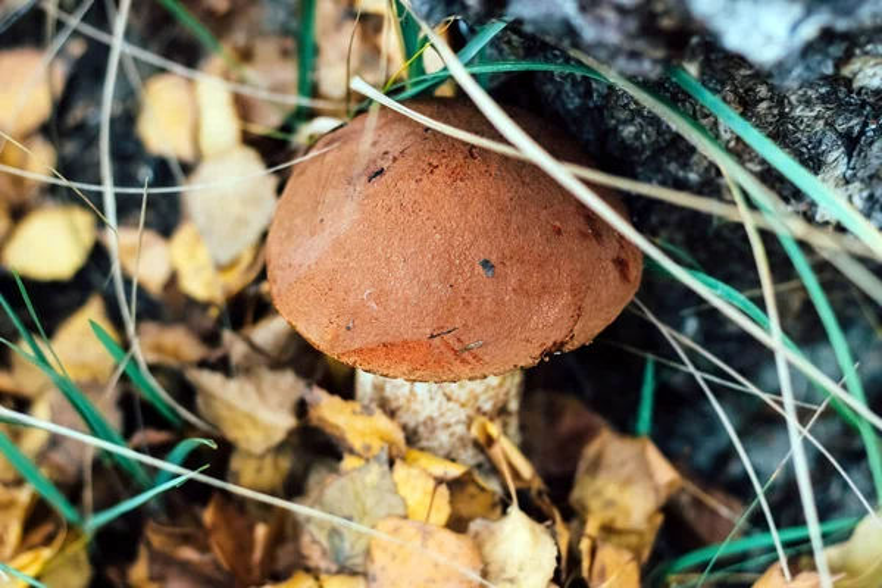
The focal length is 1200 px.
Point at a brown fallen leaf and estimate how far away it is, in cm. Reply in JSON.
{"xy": [621, 499], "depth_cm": 31.7}
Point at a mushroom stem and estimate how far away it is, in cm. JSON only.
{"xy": [446, 410], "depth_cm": 30.1}
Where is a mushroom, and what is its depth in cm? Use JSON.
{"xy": [443, 268], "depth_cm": 24.9}
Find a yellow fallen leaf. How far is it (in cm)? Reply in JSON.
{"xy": [249, 404], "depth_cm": 32.6}
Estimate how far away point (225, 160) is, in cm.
36.2
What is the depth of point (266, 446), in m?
0.325
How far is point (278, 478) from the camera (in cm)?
32.8
